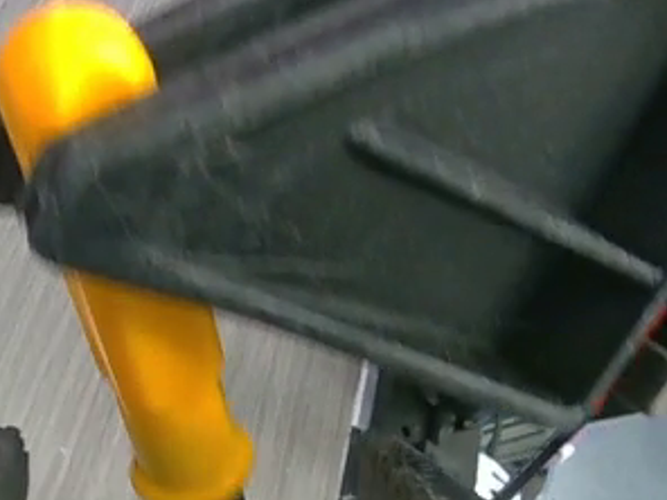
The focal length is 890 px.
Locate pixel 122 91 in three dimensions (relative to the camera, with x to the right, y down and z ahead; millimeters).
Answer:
(-22, -16, 91)

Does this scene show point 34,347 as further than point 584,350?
Yes

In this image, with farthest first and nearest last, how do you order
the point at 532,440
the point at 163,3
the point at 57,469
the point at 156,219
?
the point at 532,440, the point at 163,3, the point at 57,469, the point at 156,219

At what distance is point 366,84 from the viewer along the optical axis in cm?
9.9

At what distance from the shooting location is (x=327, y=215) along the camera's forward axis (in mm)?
105

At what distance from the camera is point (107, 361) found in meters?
0.107

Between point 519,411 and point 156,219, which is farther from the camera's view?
point 519,411

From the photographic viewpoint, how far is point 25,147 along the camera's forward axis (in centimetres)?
8.9

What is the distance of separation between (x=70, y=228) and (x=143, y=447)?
0.128 feet

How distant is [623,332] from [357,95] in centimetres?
5.1

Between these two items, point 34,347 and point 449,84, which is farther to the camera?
point 34,347

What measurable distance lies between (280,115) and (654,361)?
0.229 feet

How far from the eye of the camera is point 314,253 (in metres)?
0.106

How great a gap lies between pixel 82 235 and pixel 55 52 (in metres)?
0.018

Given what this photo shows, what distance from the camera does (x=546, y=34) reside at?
0.359 ft

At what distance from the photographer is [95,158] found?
0.085 meters

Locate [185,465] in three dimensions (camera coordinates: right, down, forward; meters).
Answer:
(-0.020, 0.029, 0.114)

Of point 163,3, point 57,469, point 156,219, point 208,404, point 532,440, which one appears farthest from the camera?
point 532,440

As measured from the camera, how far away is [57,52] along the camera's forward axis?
0.086m

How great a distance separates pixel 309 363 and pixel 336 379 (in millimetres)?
18

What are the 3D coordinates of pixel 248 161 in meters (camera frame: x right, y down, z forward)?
(-0.009, -0.009, 0.095)

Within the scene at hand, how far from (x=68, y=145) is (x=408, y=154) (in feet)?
0.130

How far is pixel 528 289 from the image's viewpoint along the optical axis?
0.128 metres
